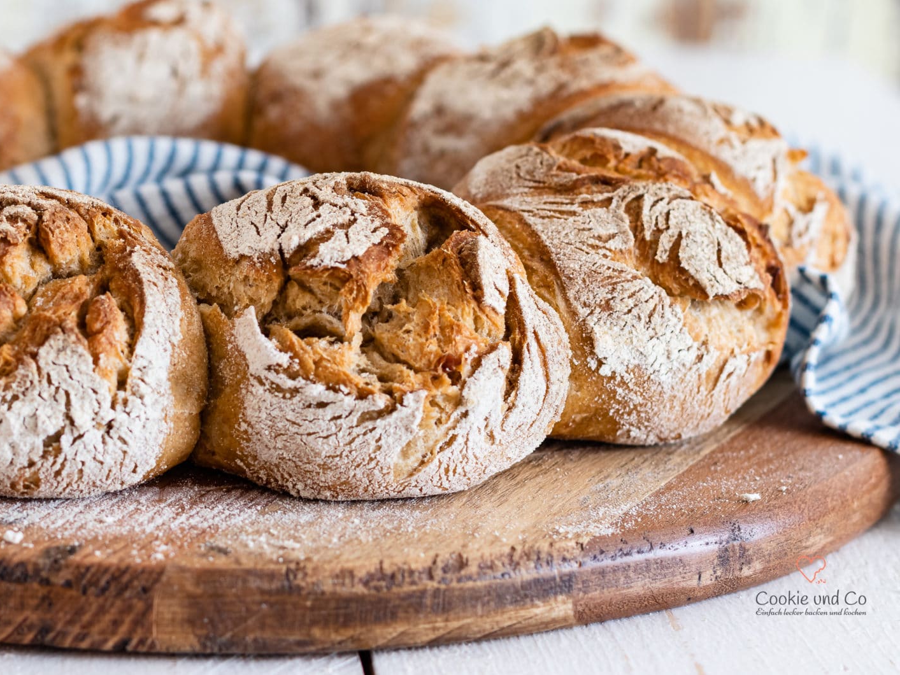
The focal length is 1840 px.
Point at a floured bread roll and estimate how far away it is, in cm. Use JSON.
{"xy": [367, 342], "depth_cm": 40.1}
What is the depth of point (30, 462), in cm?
38.4
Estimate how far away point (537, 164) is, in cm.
45.7
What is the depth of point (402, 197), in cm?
41.6
